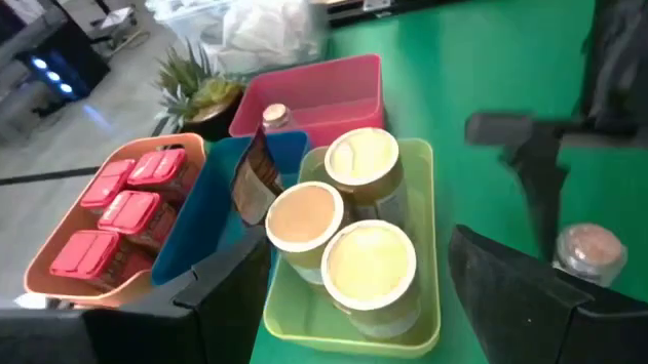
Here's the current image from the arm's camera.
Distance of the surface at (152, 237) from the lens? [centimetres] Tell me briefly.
The depth is 36.7 centimetres.

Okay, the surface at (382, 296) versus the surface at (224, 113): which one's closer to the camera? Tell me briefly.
The surface at (382, 296) is closest.

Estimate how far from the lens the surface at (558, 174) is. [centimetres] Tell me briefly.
Depth: 21.7 centimetres.

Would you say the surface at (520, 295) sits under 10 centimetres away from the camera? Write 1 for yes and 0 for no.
1

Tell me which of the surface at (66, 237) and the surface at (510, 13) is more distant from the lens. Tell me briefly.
the surface at (510, 13)

